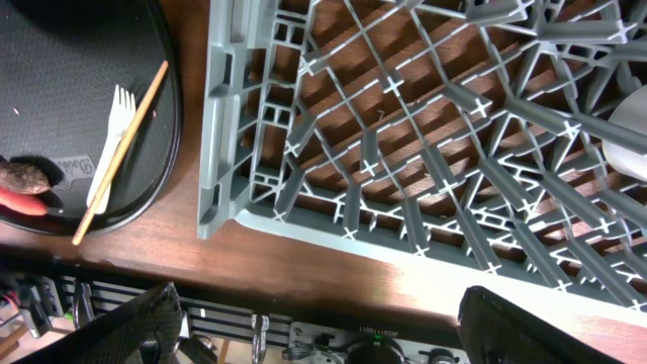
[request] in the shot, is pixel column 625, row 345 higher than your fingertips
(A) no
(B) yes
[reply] A
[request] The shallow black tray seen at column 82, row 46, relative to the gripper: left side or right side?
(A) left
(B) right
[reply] A
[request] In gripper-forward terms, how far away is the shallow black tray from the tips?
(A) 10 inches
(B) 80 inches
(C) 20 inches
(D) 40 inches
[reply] A
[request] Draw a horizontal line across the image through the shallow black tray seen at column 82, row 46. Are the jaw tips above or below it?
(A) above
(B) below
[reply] B
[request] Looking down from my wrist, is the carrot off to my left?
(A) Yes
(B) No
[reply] A
